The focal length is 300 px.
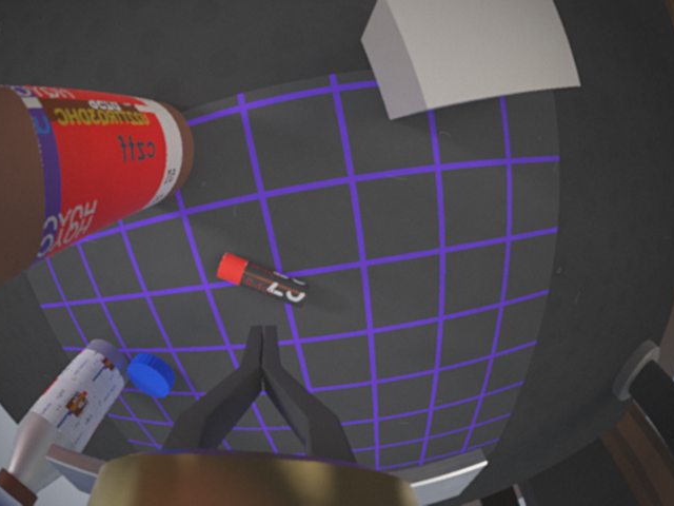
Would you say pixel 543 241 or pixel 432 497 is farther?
pixel 543 241

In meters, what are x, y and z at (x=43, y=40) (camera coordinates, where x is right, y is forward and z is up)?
(-0.200, 0.093, 0.155)

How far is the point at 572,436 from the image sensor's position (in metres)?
0.290

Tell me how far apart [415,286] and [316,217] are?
0.236ft

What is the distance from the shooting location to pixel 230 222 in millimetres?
154

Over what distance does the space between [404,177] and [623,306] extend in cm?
28.3

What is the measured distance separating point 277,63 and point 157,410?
0.956ft

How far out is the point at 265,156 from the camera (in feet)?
0.467

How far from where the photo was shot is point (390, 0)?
73mm

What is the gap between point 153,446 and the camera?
23.8 cm

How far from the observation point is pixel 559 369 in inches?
8.67

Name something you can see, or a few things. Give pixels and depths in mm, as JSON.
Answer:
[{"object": "battery", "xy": [262, 280], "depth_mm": 153}, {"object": "bottle", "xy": [15, 188], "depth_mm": 35}, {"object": "block", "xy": [464, 51], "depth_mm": 80}, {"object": "cap", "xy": [151, 374], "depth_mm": 178}]

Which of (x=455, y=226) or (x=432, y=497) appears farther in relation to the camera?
(x=455, y=226)

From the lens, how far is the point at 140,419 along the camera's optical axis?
21.8 cm

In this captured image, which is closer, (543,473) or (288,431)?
(288,431)

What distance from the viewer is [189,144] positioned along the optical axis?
131mm

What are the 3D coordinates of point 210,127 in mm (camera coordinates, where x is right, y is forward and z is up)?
(-64, 134, 66)

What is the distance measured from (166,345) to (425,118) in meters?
0.222
